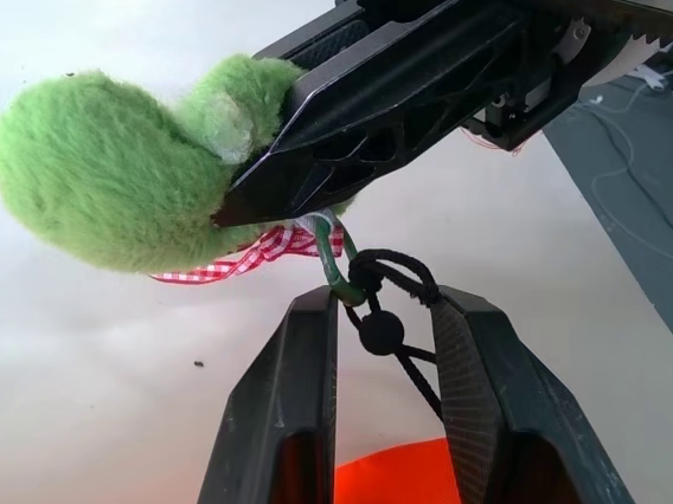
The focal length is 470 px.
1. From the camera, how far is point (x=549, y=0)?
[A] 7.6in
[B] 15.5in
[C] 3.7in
C
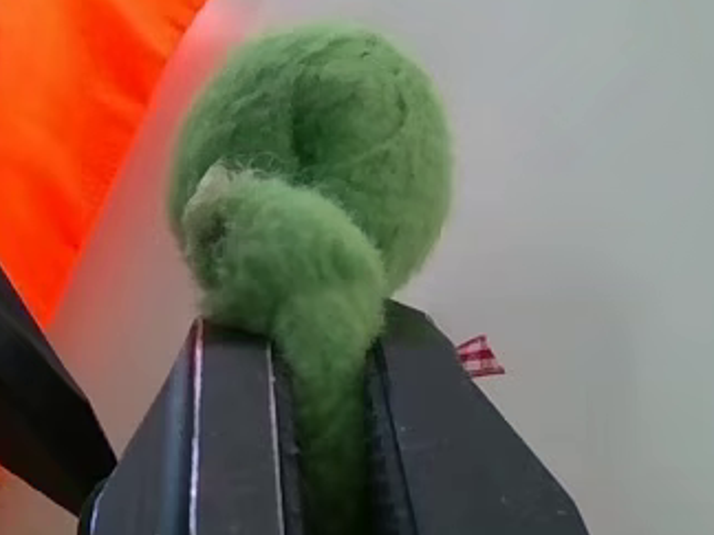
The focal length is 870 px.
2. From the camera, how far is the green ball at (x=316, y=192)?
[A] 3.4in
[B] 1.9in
A
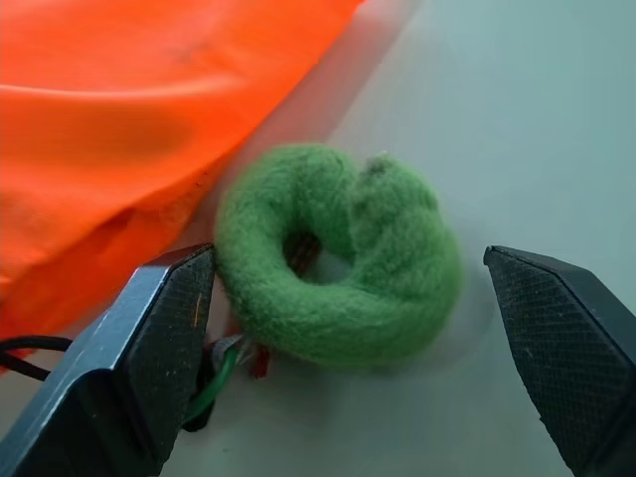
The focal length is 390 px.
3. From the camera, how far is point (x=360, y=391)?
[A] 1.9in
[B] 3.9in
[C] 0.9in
B
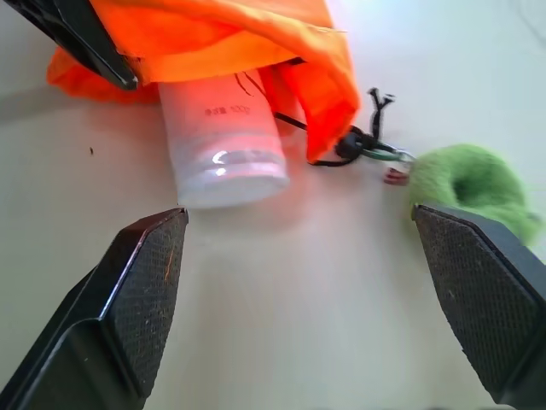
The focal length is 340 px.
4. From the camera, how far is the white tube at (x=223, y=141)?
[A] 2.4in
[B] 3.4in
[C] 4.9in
C
